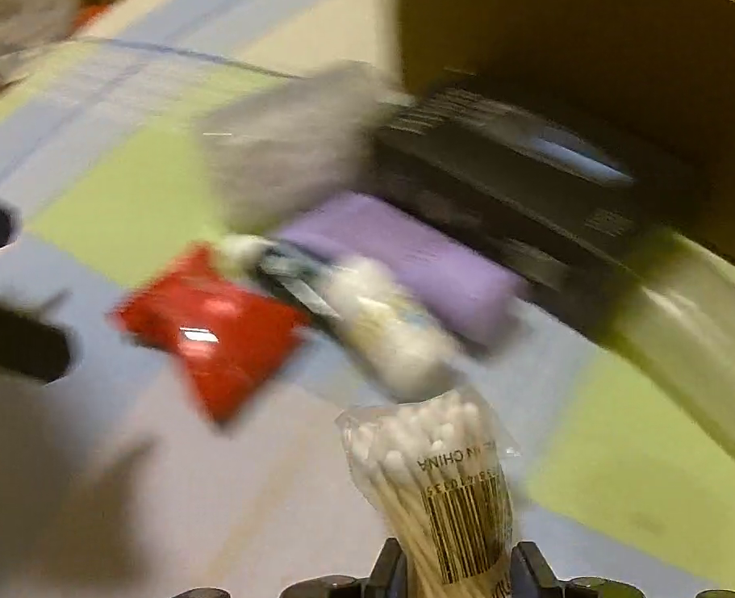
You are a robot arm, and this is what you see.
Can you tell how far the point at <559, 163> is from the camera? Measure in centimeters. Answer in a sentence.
From where the picture was taken, the point at <559, 163> is about 22.5 centimeters away.
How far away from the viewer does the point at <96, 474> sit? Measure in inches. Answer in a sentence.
In this image, the depth of the point at <96, 474> is roughly 8.0 inches.
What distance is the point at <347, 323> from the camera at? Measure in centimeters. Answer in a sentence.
Along the camera's viewing axis, the point at <347, 323> is 20.4 centimeters out.
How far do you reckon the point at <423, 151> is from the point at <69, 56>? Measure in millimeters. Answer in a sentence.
From the point at <423, 151> to the point at <69, 56> it is 359 millimeters.
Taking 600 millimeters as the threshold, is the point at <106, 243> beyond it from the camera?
no
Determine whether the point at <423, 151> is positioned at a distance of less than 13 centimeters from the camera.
no
